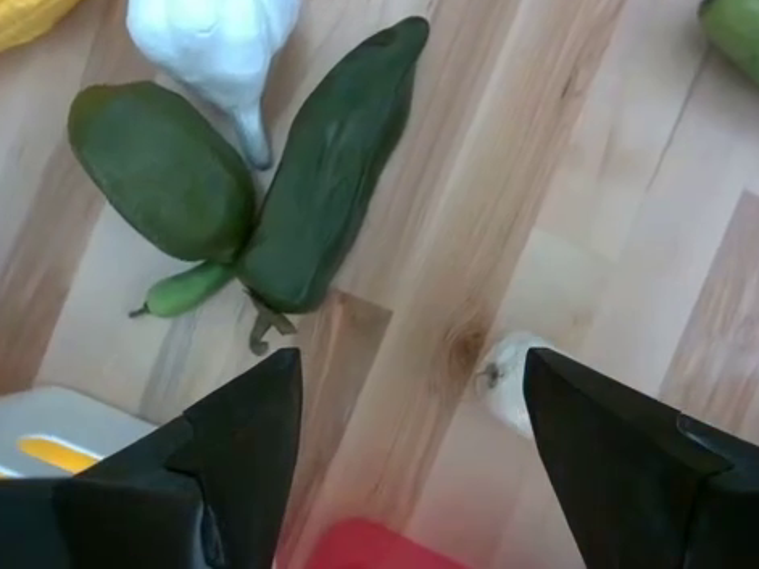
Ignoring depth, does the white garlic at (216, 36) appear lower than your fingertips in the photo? No
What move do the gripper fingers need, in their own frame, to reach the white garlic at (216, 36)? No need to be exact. Left 6 cm; up 7 cm; forward 9 cm
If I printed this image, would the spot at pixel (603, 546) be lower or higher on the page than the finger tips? Lower
